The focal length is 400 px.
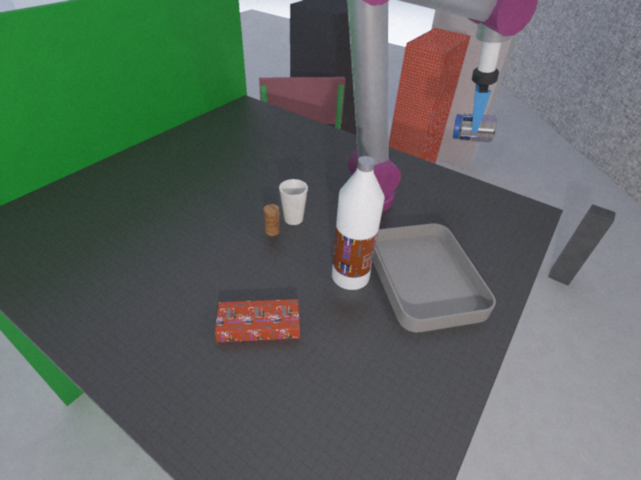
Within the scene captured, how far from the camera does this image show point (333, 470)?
0.627 meters

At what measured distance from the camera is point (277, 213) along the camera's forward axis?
983 millimetres

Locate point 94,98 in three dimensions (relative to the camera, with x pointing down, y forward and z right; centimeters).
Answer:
(-41.2, 115.0, -65.5)

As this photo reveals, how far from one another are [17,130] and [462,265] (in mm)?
1177

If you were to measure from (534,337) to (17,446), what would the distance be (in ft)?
7.186

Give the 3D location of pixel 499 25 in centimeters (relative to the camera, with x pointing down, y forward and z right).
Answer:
(-47.4, 87.6, 39.5)

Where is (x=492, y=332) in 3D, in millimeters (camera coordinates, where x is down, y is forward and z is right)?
(194, 832, 360)

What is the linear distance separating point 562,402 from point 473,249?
3.632 ft

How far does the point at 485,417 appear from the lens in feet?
5.253

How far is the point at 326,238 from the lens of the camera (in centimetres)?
102.3

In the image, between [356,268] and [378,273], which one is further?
[378,273]

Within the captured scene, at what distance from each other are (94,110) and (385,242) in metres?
0.928

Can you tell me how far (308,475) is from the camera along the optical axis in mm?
620

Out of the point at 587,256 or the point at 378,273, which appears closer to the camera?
the point at 378,273

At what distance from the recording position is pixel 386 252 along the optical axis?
991mm

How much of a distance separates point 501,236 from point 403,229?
278 millimetres

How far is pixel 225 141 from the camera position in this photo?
1366 mm

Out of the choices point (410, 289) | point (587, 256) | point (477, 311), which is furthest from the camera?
point (587, 256)

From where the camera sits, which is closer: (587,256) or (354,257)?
(354,257)

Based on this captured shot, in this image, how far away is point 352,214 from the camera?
756 mm

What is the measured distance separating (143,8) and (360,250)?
0.981 meters

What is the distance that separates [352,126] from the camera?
250.0cm

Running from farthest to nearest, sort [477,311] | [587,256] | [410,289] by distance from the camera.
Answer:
[587,256] → [410,289] → [477,311]
